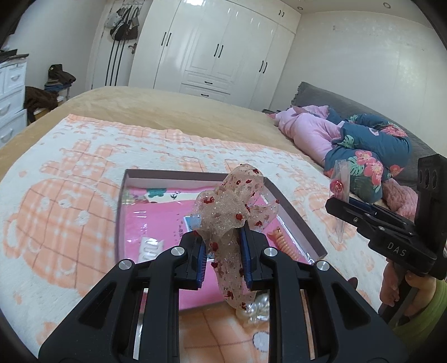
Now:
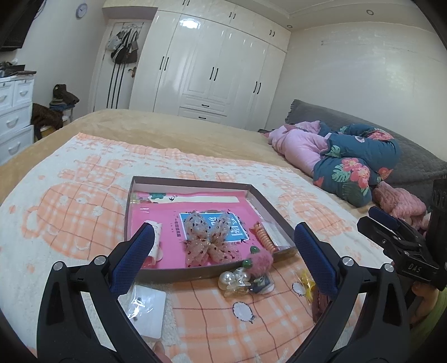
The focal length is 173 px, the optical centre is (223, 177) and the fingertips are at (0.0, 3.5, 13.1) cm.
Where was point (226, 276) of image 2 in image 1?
[247, 308]
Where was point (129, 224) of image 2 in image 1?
[122, 234]
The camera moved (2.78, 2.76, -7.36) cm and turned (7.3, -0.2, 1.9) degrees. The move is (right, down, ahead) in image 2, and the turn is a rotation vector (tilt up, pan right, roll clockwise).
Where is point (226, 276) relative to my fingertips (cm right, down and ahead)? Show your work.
In image 1: (247, 308)
Lens distortion: too large to triangulate
Depth by eye ≈ 20.1 cm
Right of the camera ≈ 0.4 cm
Down from the camera ≈ 13.1 cm
From the fingertips = (right, down, depth) - fingertips = (0.4, 13.1, 20.1) - (0.0, 3.5, 13.1) = (0.4, 9.6, 7.0) cm
Would closing now pinch that exact spot? no
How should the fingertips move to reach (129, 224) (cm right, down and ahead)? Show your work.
In image 1: (122, 234)
Lens distortion: too large to triangulate
Depth by eye ≈ 24.6 cm
Right of the camera ≈ -15.3 cm
Down from the camera ≈ 7.6 cm
From the fingertips = (right, down, depth) - fingertips = (-15.3, 7.6, 24.6) - (0.0, 3.5, 13.1) = (-15.3, 4.1, 11.5) cm
Would closing now pinch that exact spot? no
